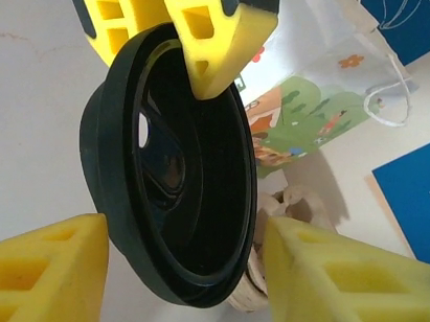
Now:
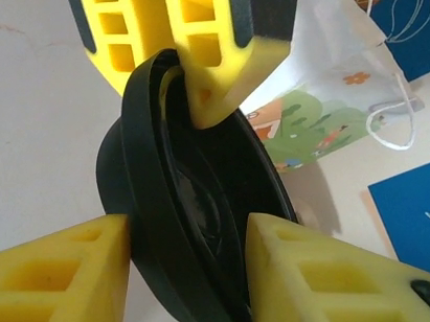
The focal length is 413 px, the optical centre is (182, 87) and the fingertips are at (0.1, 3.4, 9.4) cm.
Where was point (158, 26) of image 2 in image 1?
[150, 9]
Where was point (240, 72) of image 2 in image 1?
[231, 40]
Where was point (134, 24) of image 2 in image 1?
[129, 8]
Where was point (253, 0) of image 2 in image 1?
out of view
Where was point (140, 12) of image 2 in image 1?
out of view
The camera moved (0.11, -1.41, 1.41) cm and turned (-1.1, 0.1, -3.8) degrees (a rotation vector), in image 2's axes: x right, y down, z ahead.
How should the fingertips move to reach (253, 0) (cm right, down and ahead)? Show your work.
Match in image 1: out of view, so can't triangulate
Depth by eye ≈ 10.7 cm
Right of the camera = (x − centre x) × depth / focal length = (253 − 182) × 10.7 / 413 = 1.8 cm
Down from the camera = (y − centre y) × depth / focal length = (0 − 87) × 10.7 / 413 = -2.3 cm
Offset = (right, down, depth) − fingertips = (1.8, -2.3, 10.7) − (0.1, 3.4, 9.4) = (1.7, -5.7, 1.3) cm
If I closed now, would that point be between the fingertips? no
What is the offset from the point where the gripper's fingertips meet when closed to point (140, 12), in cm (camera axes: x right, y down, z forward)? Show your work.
Match in image 1: out of view, so can't triangulate
Depth by eye ≈ 13.1 cm
Right of the camera = (x − centre x) × depth / focal length = (140 − 182) × 13.1 / 413 = -1.3 cm
Down from the camera = (y − centre y) × depth / focal length = (12 − 87) × 13.1 / 413 = -2.4 cm
Offset = (right, down, depth) − fingertips = (-1.3, -2.4, 13.1) − (0.1, 3.4, 9.4) = (-1.4, -5.8, 3.7) cm
If I closed now, would that point be between the fingertips? no
